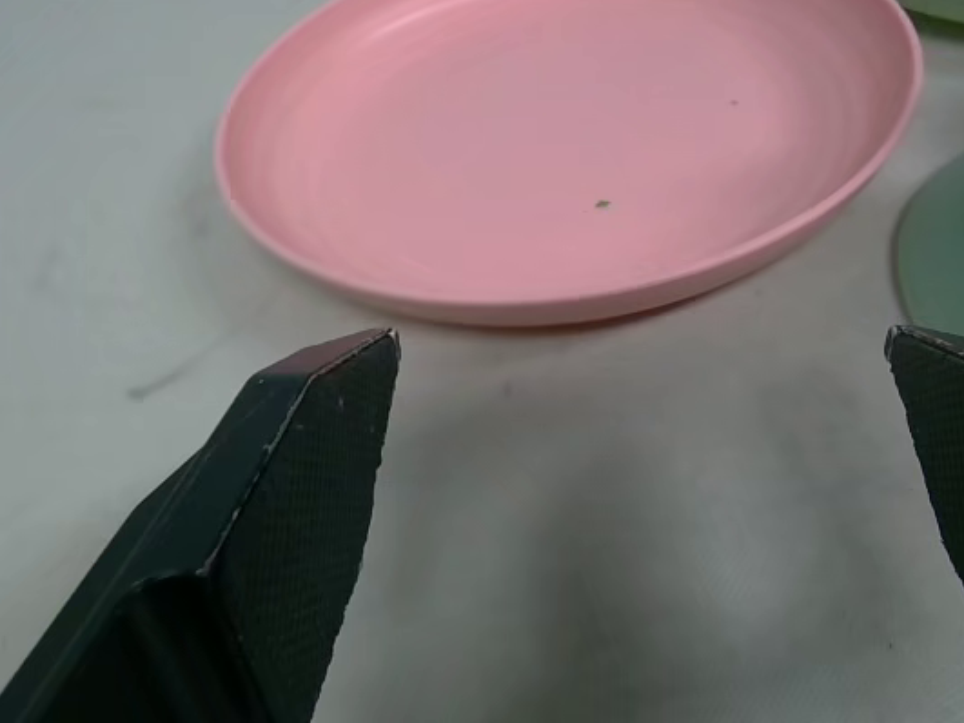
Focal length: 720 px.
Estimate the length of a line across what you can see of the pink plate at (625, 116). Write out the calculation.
Real span: about 17.8 cm
Edges: (218, 175), (919, 75)
Span in the image = sqrt((919 - 218)^2 + (175 - 75)^2) = 708 px
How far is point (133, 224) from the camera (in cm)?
22.0
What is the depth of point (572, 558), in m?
0.130
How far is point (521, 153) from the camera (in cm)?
21.4
